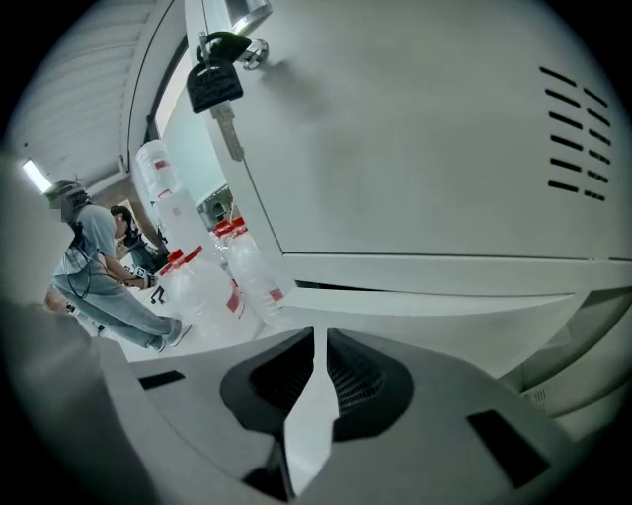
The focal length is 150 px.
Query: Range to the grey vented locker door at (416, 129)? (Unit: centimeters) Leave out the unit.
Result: 4.8
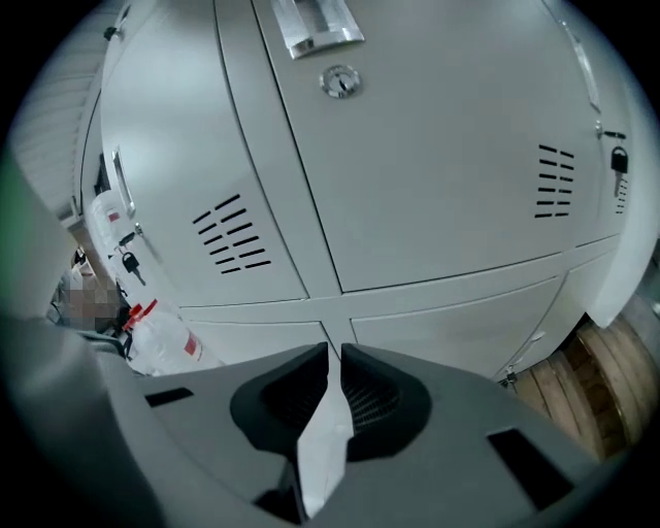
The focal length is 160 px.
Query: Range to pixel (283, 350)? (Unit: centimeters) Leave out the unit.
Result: 20.6
